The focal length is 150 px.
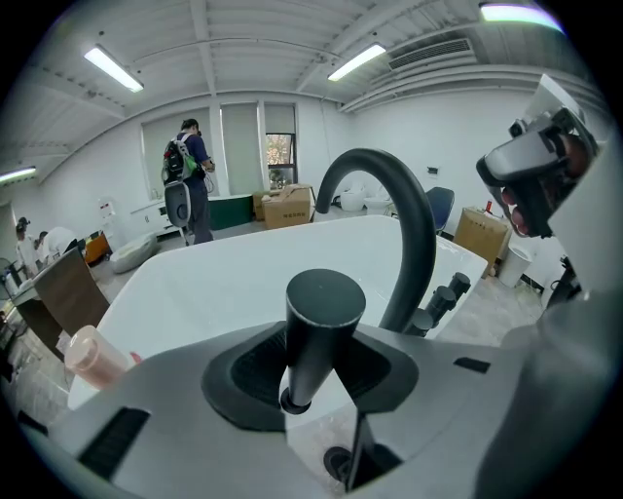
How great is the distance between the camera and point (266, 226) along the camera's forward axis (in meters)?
2.56

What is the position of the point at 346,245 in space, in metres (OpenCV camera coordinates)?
(0.247, -0.040, 0.947)

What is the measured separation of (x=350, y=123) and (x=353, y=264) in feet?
13.76

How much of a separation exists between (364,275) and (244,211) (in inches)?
98.85

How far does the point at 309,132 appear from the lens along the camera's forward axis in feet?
9.60

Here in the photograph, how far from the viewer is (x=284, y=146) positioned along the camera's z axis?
9.969ft

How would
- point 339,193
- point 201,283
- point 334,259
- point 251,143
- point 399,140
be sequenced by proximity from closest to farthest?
point 201,283 → point 334,259 → point 399,140 → point 251,143 → point 339,193

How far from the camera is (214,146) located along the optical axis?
231.2 centimetres

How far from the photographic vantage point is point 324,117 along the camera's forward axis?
112.32 inches

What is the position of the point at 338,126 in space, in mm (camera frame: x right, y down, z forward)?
(763, -3222, 3055)

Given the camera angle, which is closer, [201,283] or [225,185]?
[201,283]

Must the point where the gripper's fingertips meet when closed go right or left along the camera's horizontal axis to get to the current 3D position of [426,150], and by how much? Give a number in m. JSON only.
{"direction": "right", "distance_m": 2.066}

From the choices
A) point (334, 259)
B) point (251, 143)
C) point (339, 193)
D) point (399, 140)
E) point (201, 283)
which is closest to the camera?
point (201, 283)

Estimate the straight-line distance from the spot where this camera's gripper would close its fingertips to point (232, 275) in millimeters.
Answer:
732

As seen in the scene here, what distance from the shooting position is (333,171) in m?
0.17

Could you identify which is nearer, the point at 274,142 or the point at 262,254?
the point at 262,254

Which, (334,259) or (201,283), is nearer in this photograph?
(201,283)

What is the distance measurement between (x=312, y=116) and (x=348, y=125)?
1.01 metres

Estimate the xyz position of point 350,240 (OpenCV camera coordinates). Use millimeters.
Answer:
(281, -73, 948)

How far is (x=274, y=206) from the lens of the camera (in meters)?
2.19

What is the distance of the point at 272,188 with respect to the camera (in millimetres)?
3408

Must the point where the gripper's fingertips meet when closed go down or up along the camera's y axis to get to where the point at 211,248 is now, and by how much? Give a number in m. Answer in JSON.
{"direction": "up", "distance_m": 0.069}

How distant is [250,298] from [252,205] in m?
2.44

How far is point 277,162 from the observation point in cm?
318.0

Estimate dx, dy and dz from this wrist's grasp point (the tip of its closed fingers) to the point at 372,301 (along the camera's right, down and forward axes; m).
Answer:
(0.415, 0.282, 0.788)

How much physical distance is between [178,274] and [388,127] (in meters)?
3.98

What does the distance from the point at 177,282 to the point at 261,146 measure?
129.53 inches
